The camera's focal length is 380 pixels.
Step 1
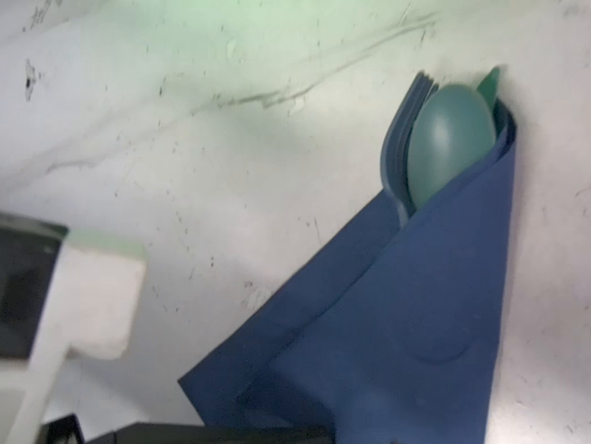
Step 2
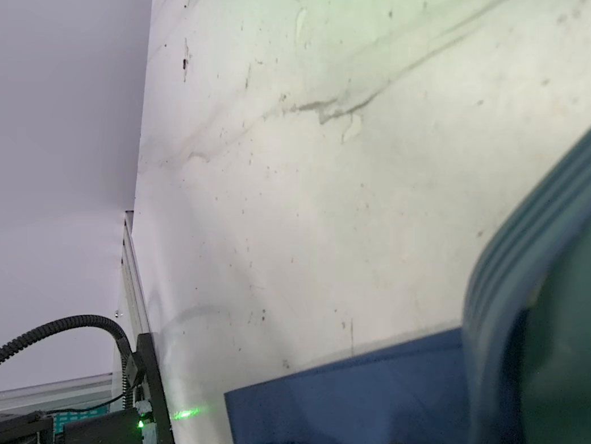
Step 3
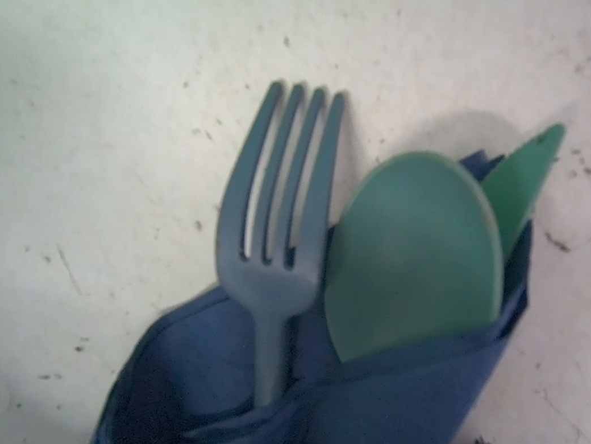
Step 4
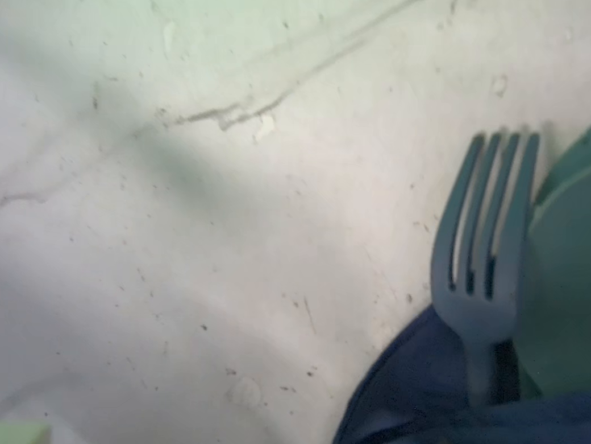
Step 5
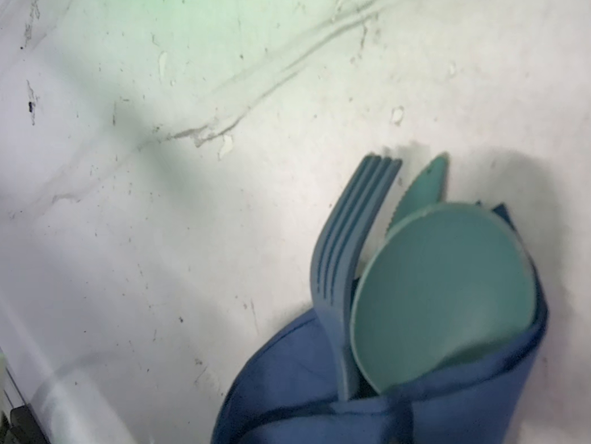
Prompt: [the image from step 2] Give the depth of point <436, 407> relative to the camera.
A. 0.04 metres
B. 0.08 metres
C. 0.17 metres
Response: B

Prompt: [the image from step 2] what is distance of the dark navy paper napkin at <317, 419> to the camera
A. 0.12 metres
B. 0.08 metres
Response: A

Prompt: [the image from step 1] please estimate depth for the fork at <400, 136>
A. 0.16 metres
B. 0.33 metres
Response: A

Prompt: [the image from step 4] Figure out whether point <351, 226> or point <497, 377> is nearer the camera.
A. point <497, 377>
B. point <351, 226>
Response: A

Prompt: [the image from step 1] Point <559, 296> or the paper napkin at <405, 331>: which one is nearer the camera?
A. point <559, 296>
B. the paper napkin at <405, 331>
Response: A

